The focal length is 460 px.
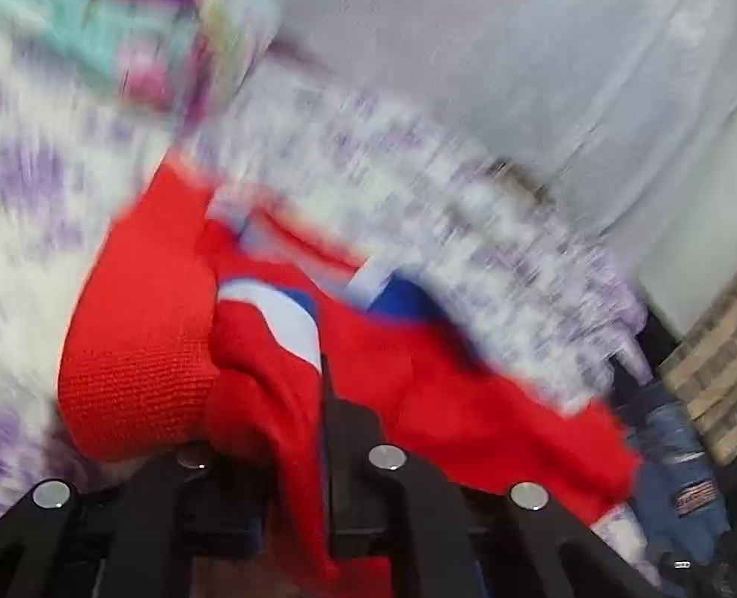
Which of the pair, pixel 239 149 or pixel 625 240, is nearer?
pixel 239 149

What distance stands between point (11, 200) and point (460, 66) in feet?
2.39

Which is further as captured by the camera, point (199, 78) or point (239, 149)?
point (239, 149)

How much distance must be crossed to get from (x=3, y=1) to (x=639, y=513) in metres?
0.83

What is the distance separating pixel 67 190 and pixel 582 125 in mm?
874

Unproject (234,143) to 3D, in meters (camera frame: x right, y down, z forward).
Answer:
(-0.116, -0.137, 0.375)

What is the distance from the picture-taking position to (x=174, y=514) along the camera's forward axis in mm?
64

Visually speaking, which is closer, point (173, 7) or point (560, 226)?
point (173, 7)

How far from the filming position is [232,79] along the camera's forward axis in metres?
0.34

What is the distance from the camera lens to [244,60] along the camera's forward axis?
1.200 ft

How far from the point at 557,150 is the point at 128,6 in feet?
2.56

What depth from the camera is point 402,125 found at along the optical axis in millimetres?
694

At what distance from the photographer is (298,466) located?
8.0 centimetres

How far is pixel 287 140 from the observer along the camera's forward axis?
1.612 feet

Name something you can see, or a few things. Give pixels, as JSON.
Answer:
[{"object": "ribbed cuff", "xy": [143, 356]}]

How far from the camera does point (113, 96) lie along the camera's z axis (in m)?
0.28

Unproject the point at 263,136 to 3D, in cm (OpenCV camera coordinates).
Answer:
(-10.6, -16.9, 44.5)

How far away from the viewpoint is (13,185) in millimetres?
163
